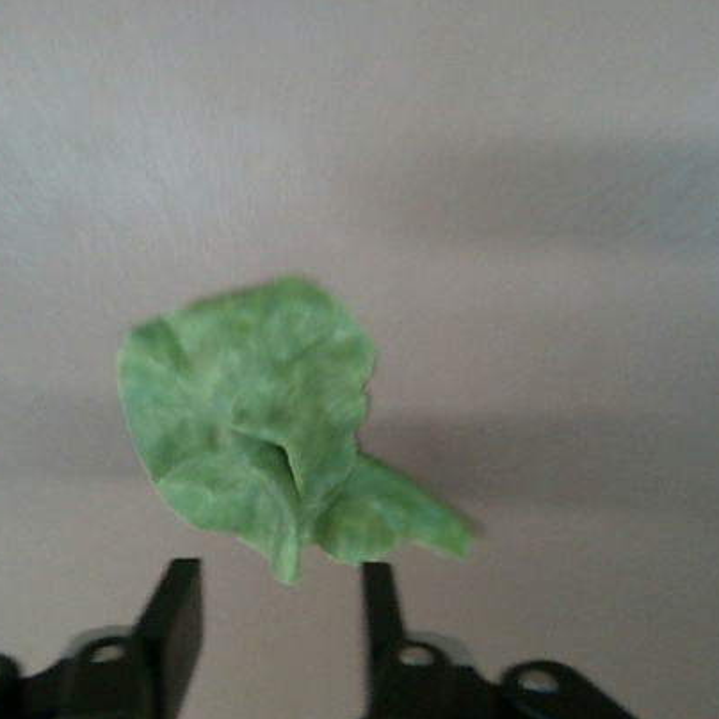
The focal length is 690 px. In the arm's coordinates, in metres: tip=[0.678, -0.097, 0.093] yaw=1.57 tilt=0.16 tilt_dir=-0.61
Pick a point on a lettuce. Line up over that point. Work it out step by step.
Lettuce: pixel (255, 422)
Spot straight below the gripper: (316, 477)
Offset right in the image ≈ -0.022 m
Offset up in the image ≈ 0.020 m
Image right, in the arm's axes = (cos(yaw), sin(yaw)) = (cos(1.57), sin(1.57)) = (0.001, 1.000)
Image up, in the arm's axes = (-sin(yaw), cos(yaw)) = (-1.000, 0.001)
Move = offset right · image right + offset up · image up = -0.022 · (0.001, 1.000) + 0.020 · (-1.000, 0.001) = (-0.020, -0.022) m
New position = tip + move = (0.678, -0.097) + (-0.020, -0.022) = (0.658, -0.119) m
Distance to move = √((-0.020)² + (-0.022)²) = 0.030 m
Lined up to begin with (within 0.02 m)? 0.030 ≥ 0.02, so no
